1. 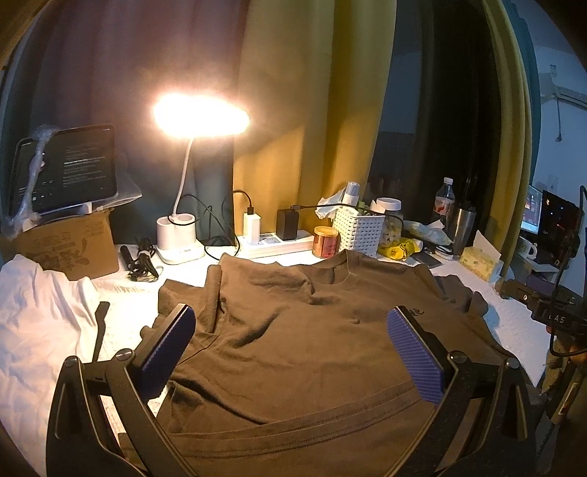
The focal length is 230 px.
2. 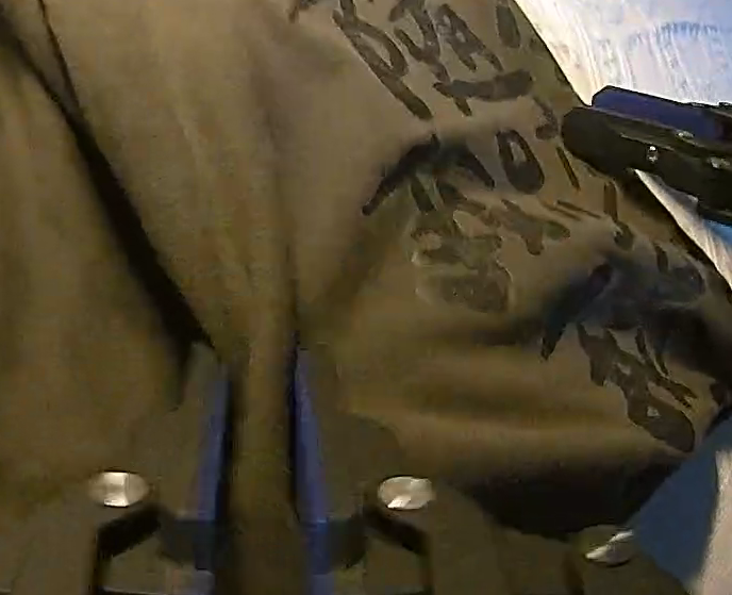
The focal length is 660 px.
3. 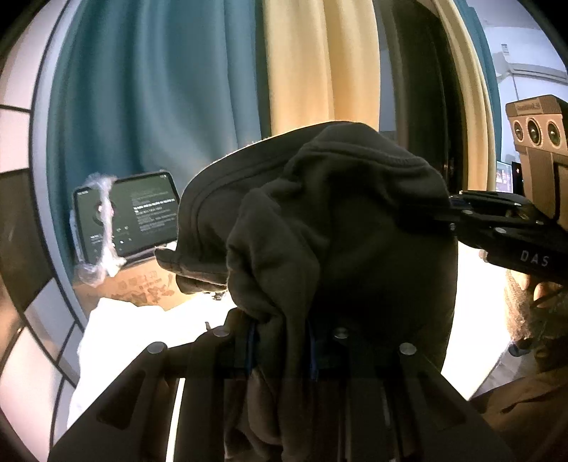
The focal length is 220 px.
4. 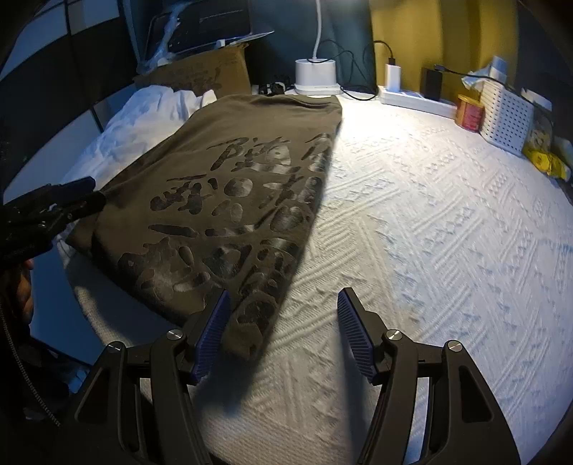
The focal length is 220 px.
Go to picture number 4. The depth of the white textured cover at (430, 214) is 15.7 cm.
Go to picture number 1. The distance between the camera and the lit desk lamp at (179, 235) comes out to 44.9 cm.
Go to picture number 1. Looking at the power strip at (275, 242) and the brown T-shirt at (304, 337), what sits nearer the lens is the brown T-shirt.
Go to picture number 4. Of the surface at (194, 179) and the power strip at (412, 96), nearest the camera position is the surface at (194, 179).
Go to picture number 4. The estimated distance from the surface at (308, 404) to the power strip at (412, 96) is 48.6 cm.
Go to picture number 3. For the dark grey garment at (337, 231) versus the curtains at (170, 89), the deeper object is the curtains.
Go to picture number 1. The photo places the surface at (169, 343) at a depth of 7.7 cm.
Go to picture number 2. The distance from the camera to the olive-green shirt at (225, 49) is 16.5 cm.
